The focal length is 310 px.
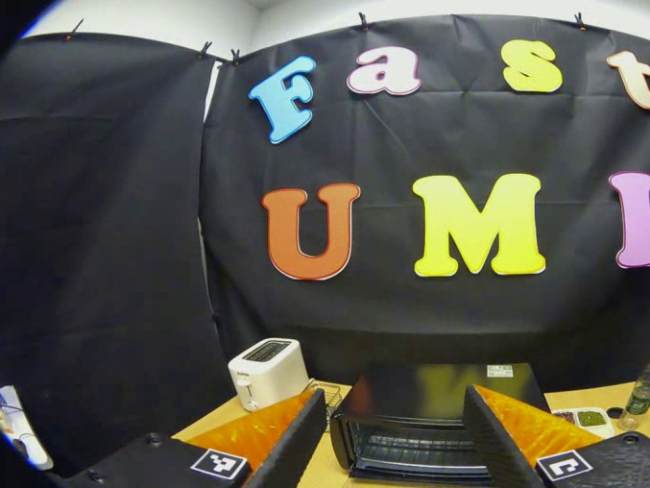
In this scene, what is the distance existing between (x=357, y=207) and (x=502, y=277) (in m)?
0.43

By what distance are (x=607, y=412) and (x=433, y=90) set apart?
1044mm

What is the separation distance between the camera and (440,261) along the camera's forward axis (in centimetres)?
70.8

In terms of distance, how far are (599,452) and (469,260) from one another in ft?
2.28

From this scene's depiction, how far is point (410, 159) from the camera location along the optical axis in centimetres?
76.6

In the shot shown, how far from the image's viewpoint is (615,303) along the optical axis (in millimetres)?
486

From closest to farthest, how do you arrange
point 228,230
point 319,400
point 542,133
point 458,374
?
1. point 319,400
2. point 458,374
3. point 542,133
4. point 228,230

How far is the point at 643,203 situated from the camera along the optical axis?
0.45 meters

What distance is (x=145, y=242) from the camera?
0.82 m

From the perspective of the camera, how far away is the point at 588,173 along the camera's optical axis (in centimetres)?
55.1

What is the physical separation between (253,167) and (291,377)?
2.333ft

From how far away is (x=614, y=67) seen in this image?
444 mm

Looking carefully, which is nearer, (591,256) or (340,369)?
(591,256)

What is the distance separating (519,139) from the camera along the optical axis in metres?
0.64

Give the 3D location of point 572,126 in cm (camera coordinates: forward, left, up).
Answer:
(56.9, -63.5, 38.8)

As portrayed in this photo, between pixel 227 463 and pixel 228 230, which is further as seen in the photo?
pixel 228 230

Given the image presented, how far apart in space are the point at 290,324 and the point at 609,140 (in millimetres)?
1075

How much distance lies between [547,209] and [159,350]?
1186 mm

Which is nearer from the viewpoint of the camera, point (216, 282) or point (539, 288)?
point (539, 288)

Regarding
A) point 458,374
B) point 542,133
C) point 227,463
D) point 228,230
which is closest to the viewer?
point 227,463

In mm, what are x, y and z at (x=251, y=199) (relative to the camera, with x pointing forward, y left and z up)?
(944, 238, 158)

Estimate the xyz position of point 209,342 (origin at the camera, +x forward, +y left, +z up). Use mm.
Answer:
(930, 402, -355)

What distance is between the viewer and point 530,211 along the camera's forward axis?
2.040 feet
